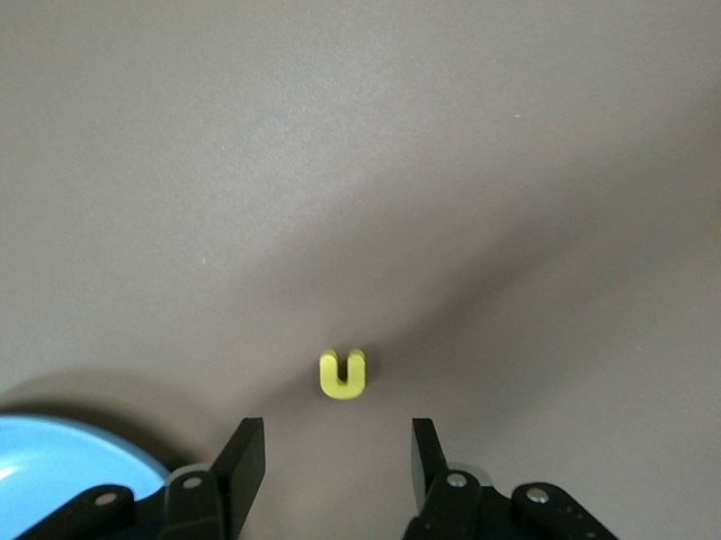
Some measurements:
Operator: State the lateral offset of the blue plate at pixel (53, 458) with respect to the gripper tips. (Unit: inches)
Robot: left: 6 inches
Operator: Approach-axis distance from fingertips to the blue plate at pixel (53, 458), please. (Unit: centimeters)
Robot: roughly 6 centimeters
